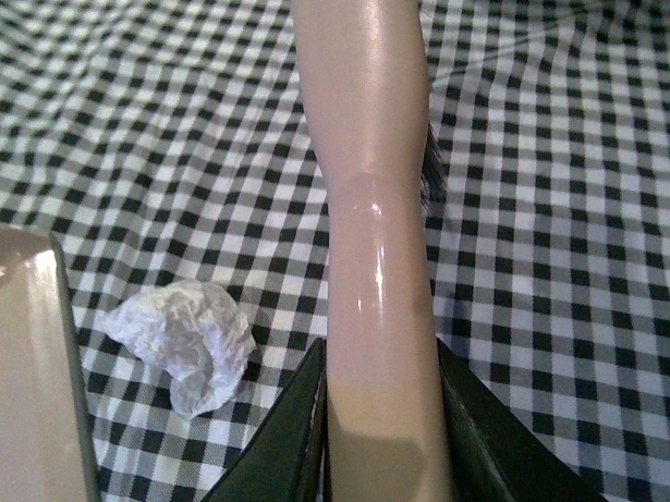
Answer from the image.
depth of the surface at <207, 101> approx. 31.1cm
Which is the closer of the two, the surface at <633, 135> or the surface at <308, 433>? the surface at <308, 433>
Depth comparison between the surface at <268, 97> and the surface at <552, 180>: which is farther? the surface at <268, 97>
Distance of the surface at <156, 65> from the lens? approx. 32.8cm
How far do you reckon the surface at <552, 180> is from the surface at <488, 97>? approx. 7.6cm
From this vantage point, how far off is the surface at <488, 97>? approx. 30.1cm
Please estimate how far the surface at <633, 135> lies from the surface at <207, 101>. approx. 29.1cm
